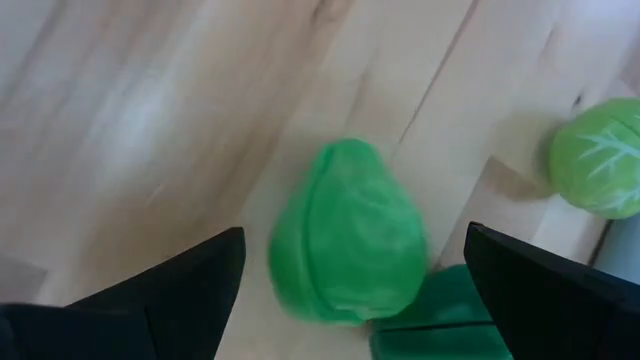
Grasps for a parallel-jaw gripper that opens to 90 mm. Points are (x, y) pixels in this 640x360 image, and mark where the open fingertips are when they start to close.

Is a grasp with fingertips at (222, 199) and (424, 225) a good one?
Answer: Yes

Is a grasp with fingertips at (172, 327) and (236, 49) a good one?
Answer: No

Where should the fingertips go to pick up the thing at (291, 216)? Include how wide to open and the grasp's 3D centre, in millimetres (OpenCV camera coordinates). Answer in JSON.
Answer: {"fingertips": [[200, 199], [436, 246]], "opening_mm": 90, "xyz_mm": [3, 15, 114]}

